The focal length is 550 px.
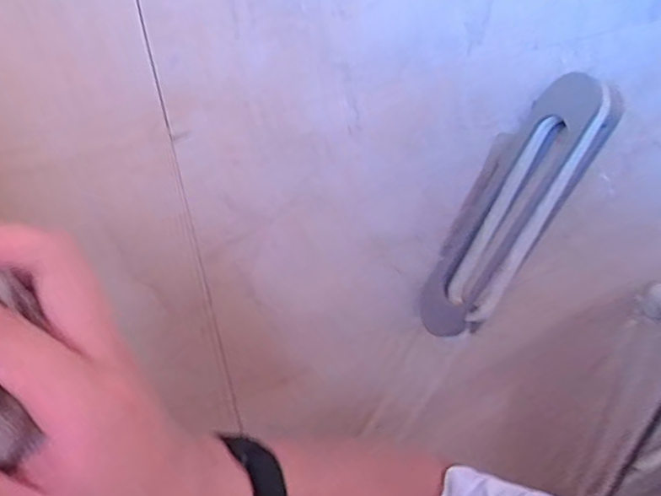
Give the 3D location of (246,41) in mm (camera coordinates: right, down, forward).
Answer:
(-55, -136, 365)

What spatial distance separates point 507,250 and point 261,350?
0.881 feet

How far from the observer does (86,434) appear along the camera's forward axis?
0.190 m

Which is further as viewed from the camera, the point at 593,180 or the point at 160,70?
the point at 593,180

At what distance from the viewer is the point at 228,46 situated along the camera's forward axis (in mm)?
361

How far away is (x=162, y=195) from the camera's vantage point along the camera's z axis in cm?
40.3

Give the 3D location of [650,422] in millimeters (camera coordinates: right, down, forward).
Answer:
(621, 338, 1071)

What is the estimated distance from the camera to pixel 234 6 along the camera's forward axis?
1.144 feet

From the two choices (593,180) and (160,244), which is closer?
(160,244)

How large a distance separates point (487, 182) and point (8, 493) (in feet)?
1.515

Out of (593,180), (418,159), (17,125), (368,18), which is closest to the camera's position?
(17,125)

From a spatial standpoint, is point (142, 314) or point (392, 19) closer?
point (392, 19)

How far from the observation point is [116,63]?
0.337 metres

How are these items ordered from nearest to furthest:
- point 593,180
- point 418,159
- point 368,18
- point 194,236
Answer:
point 368,18 → point 194,236 → point 418,159 → point 593,180

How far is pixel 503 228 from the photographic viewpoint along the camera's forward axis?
0.561 metres

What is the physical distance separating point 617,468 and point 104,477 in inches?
49.51

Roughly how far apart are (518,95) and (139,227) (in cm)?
34.3

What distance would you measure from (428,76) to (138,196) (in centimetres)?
24.7

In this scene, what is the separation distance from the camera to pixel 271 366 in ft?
1.816

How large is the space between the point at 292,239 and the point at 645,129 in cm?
43.6

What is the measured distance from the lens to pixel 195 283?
0.459 metres

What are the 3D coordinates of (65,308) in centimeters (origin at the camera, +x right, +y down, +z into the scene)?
(-9.9, 2.2, 20.5)

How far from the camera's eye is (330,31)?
0.384 m
